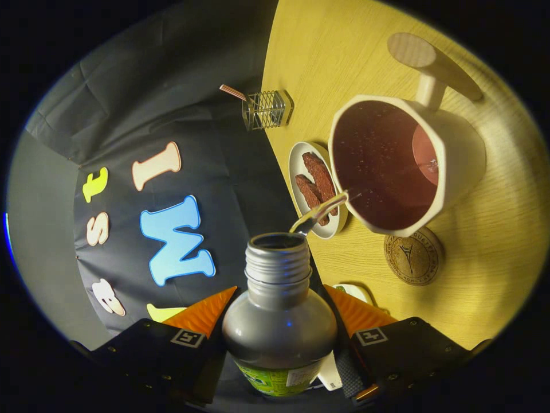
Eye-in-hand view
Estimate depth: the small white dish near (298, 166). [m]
Roughly 0.402 meters

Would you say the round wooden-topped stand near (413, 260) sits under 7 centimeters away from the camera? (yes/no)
No

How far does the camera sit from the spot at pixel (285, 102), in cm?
Roughly 34.8 centimeters

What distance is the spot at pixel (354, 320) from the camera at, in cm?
Roughly 7.6 centimeters

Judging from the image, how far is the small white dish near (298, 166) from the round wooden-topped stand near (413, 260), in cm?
Roughly 31.5 centimeters

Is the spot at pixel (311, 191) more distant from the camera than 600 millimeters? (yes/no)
No

